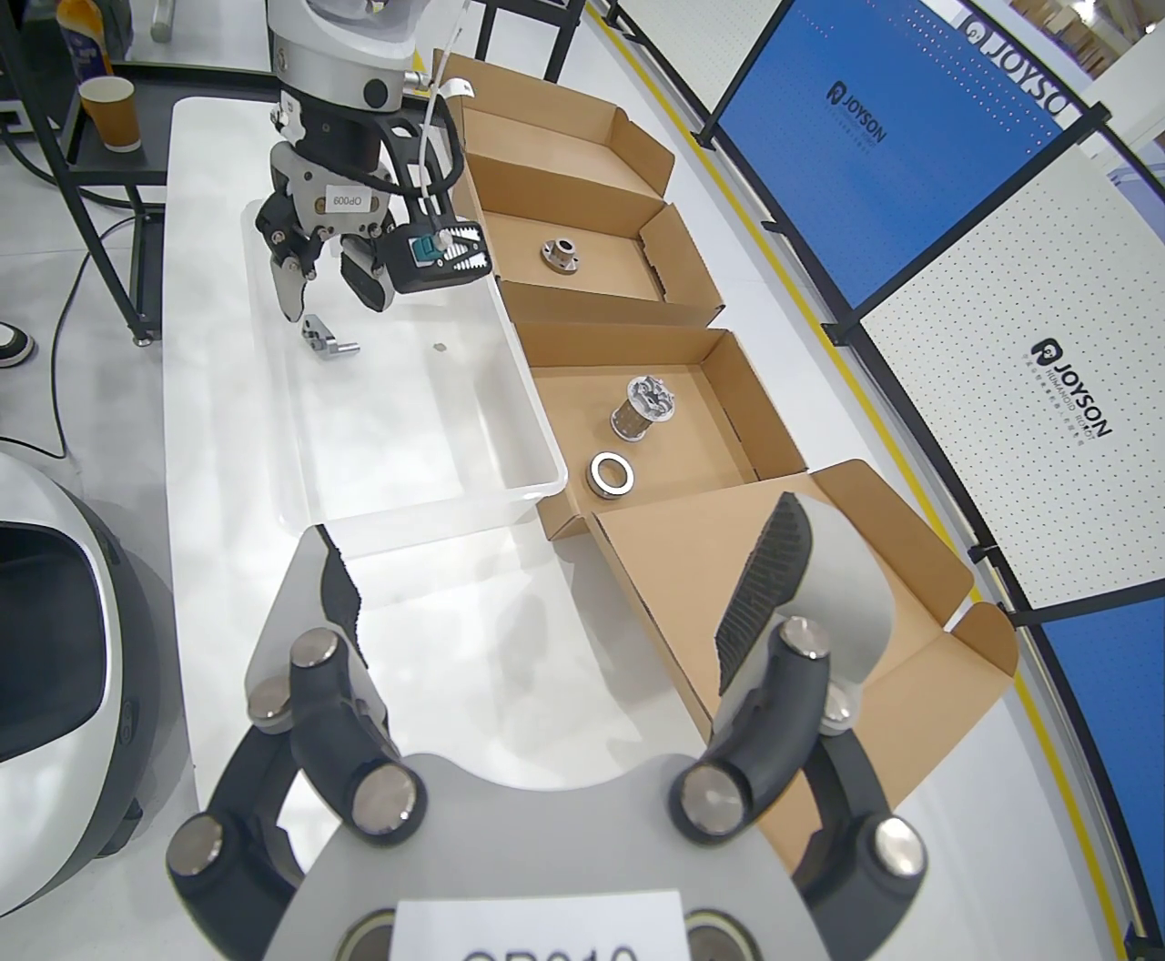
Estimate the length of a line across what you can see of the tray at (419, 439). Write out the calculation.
True span ≈ 22.0 cm
Edges: (265, 385), (517, 342)
Span in pixels = √((517 - 265)² + (385 - 342)²) = 256 px
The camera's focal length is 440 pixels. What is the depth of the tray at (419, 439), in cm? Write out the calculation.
Distance from the camera = focal length × true span / span in pixels = 440 × 22.0 / 256 = 37.8 cm
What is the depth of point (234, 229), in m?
0.423
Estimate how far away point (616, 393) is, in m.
0.545
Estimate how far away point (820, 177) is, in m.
2.035
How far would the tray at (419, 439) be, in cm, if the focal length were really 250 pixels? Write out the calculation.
Distance from the camera = focal length × true span / span in pixels = 250 × 22.0 / 256 = 21.5 cm
